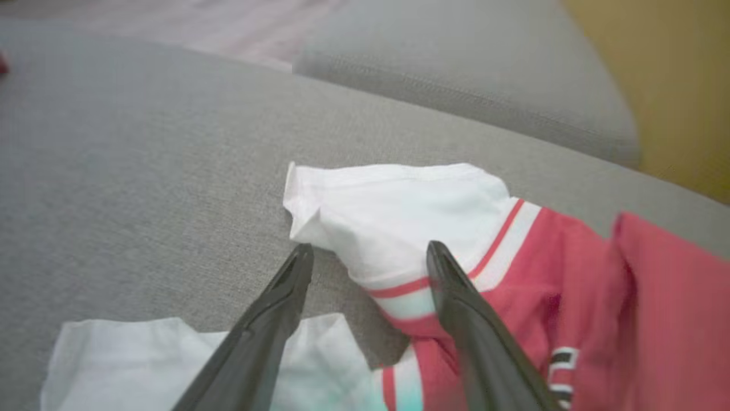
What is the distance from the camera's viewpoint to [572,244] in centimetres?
13.7

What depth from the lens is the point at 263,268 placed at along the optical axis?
5.33 inches

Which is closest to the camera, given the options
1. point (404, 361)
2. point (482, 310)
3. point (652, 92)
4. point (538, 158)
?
point (482, 310)

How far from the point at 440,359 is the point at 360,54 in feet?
1.41

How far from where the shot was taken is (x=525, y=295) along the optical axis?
12.0 centimetres

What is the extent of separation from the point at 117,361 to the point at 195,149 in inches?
5.05

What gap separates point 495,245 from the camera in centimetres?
15.4

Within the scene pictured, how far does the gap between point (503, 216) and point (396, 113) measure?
0.446 feet

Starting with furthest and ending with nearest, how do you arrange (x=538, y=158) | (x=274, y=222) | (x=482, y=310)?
1. (x=538, y=158)
2. (x=274, y=222)
3. (x=482, y=310)

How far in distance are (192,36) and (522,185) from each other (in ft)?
4.72

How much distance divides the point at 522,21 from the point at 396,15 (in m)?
0.26

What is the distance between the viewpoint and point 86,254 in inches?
5.08

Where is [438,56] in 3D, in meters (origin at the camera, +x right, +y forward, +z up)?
(0.107, 0.405, 0.250)

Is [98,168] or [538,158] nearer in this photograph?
[98,168]

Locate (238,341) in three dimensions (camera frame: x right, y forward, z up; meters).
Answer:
(-0.031, 0.067, -0.027)

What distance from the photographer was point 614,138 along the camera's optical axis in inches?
15.45

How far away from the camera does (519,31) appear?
48.5cm

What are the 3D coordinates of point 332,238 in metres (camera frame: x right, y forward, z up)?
(-0.015, 0.123, -0.004)

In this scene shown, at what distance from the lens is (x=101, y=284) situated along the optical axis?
122 mm

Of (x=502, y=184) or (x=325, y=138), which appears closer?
(x=502, y=184)

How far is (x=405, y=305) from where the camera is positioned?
0.345 ft

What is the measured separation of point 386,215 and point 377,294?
0.193 ft
